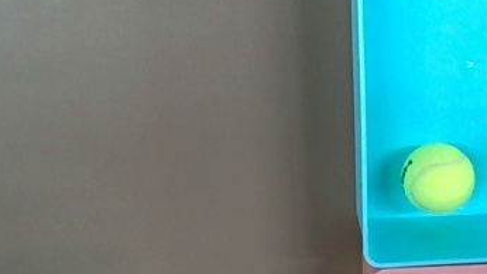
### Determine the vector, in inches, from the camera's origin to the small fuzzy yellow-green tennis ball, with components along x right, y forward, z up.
(6.7, 19.0, -1.1)

